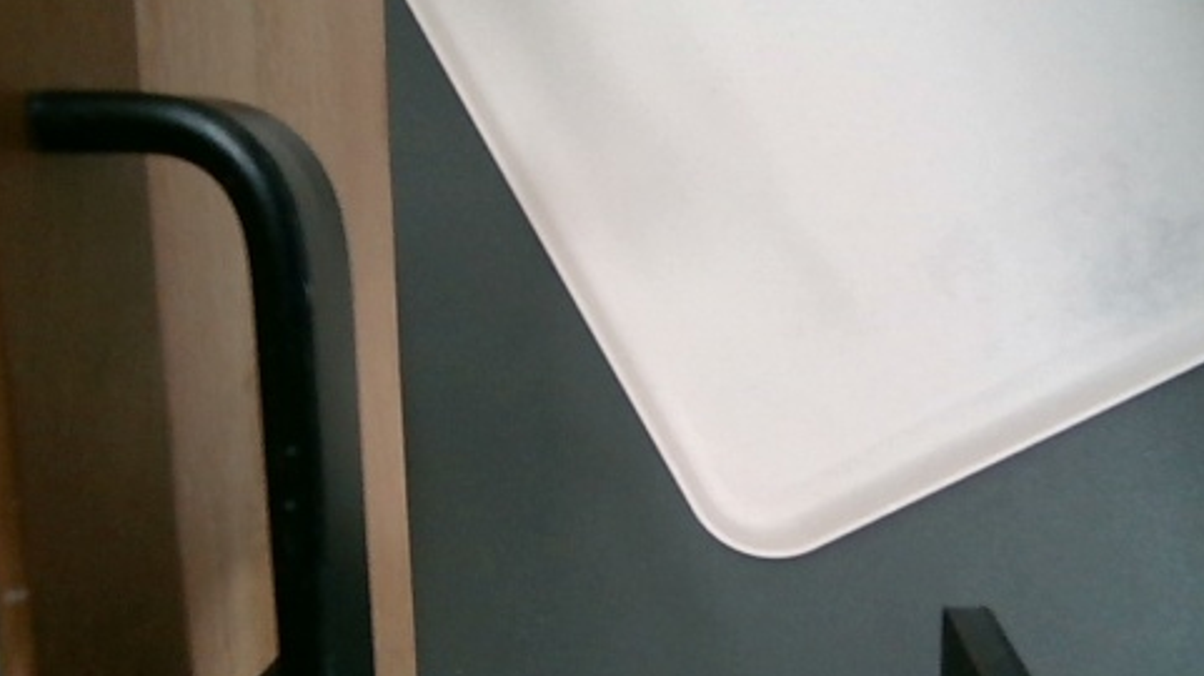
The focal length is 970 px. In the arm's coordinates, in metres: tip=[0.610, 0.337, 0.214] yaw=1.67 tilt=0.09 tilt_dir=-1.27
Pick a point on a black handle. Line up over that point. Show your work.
Black handle: at (296, 444)
Going straight down, the gripper lands at: (737, 345)
Gap right in the picture: about -0.031 m
Gap up in the picture: about 0.044 m (as if seen from straight overhead; perspective puts the point's pixel below the landing spot)
Picture right, in the arm's axes = (cos(yaw), sin(yaw)) = (cos(1.67), sin(1.67)) = (-0.099, 0.995)
Picture up, in the arm's axes = (-sin(yaw), cos(yaw)) = (-0.995, -0.099)
Move = gap right * picture right + gap up * picture up = -0.031 * (-0.099, 0.995) + 0.044 * (-0.995, -0.099) = (-0.041, -0.035) m
New position = tip + move = (0.610, 0.337) + (-0.041, -0.035) = (0.569, 0.302) m
Distance to move = sqrt((-0.041)^2 + (-0.035)^2) = 0.054 m
Already lined up (within 0.02 m)? 0.054 >= 0.02, so no
